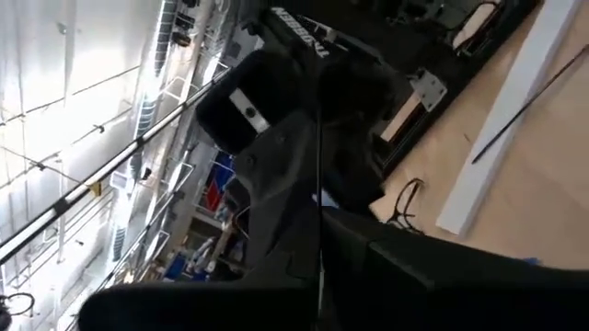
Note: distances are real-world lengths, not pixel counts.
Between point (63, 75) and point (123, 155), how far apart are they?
96.7 centimetres

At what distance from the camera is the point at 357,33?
1.542 ft

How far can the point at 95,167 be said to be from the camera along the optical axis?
4.16 m

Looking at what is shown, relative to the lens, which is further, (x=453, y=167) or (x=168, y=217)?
(x=168, y=217)

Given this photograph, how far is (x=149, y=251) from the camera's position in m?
4.94

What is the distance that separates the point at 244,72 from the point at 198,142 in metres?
5.23

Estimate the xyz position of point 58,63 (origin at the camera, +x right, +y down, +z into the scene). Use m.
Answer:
(-2.322, -1.018, 2.875)

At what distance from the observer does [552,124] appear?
0.33 metres

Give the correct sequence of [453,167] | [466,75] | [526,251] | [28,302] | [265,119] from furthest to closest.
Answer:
[28,302]
[466,75]
[453,167]
[526,251]
[265,119]

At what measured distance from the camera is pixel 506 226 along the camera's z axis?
319mm

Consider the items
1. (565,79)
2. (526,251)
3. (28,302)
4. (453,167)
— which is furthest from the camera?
(28,302)

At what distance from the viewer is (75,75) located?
3.11m

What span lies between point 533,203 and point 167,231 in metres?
5.39

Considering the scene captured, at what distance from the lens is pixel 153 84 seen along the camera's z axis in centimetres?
415.8

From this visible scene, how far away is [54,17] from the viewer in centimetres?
262.9

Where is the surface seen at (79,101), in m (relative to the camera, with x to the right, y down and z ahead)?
(-2.455, -0.754, 3.338)

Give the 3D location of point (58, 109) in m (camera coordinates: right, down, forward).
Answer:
(-2.512, -0.616, 3.111)

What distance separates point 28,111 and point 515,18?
3.73 meters

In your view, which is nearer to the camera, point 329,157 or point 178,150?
point 329,157

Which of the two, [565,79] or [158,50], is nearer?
[565,79]

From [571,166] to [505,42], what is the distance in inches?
11.00

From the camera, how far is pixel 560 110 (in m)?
0.32

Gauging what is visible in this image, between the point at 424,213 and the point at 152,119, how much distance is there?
4.75 metres
